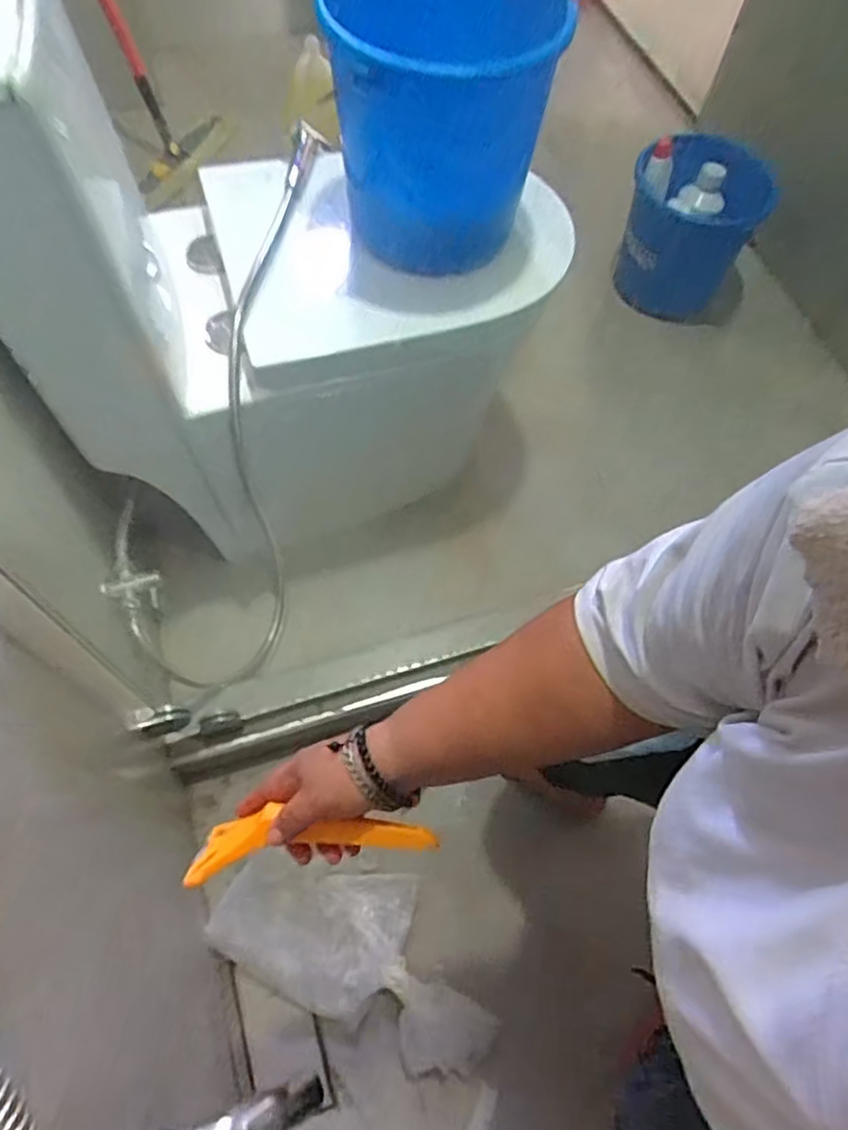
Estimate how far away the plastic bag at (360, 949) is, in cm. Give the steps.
Endpoints: (234, 874), (496, 1033)
Real span ≈ 39.9 cm
Apparent span = √((496 − 234)² + (1033 − 874)²) = 306 px
Focal length ≈ 700 px
Distance = focal length × real span ÷ apparent span = 700 × 39.9 ÷ 306 = 91.3 cm
